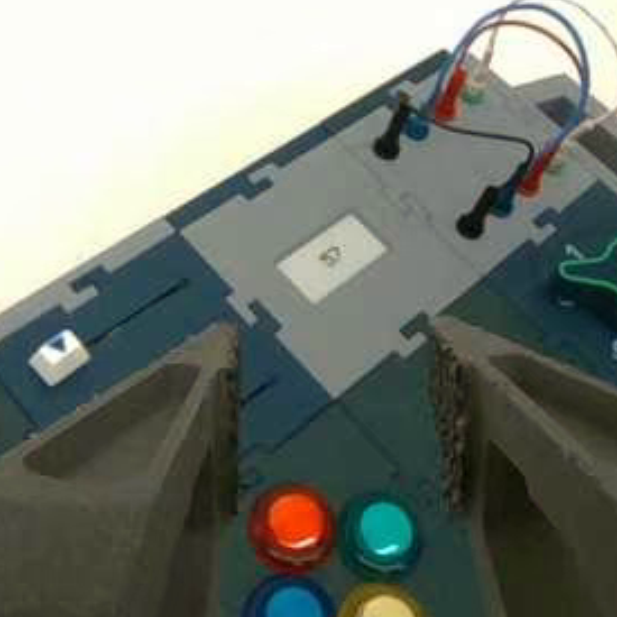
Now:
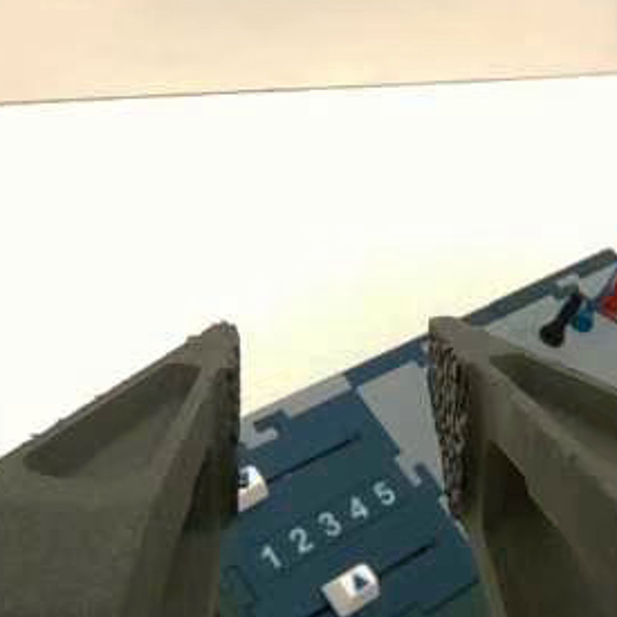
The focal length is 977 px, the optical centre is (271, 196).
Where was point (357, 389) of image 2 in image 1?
[181, 232]
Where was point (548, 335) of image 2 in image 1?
[382, 148]
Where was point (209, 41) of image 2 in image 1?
out of view
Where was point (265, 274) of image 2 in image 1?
[88, 123]
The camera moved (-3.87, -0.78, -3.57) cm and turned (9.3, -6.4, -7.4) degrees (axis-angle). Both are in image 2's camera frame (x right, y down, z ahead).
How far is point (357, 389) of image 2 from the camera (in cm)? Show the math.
Match in image 1: (181, 232)
Lens distortion: small
Corrected for the turn = (181, 232) rotated by (-9.3, 6.4, 7.4) degrees = (275, 387)
Parallax in x = 275 - 357 = -82 px
Pixels from centre = 275 - 271 = 4 px
Depth = (focal length * move right - pixels from centre * move ahead) / parallax = (977 * (-3.87) - 4 * (-3.57)) / (-82) = (-3780.99 - (-14.28)) / (-82) = -3766.71 / (-82) = 45.9 cm
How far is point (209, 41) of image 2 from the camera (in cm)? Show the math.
Match in image 1: out of view, so can't triangulate
Depth by eye ~ 67.8 cm
